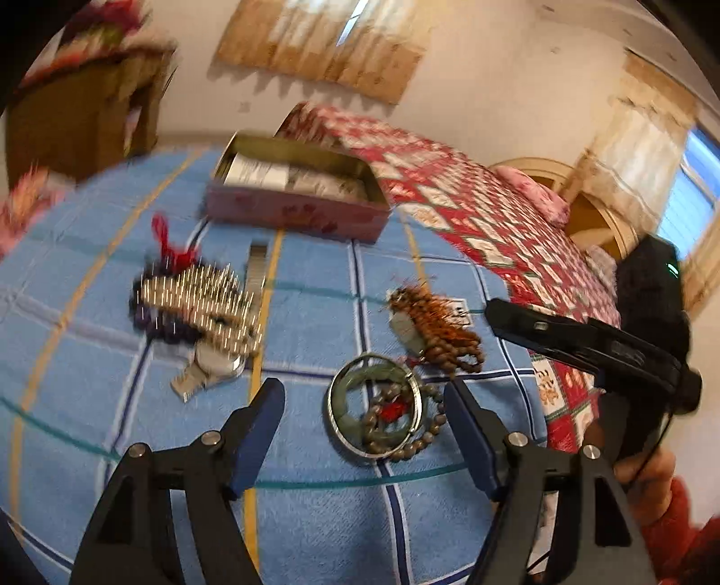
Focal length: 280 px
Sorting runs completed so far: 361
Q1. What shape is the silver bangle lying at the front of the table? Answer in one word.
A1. Round

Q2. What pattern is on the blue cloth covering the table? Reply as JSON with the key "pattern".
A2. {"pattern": "plaid"}

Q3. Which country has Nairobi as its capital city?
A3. Nairobi is the capital of Kenya.

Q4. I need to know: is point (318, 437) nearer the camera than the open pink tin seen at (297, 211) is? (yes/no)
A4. Yes.

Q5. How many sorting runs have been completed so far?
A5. 361 sorting runs

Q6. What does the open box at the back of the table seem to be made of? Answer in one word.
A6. Metal

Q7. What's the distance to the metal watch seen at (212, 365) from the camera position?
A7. About 14.5 cm.

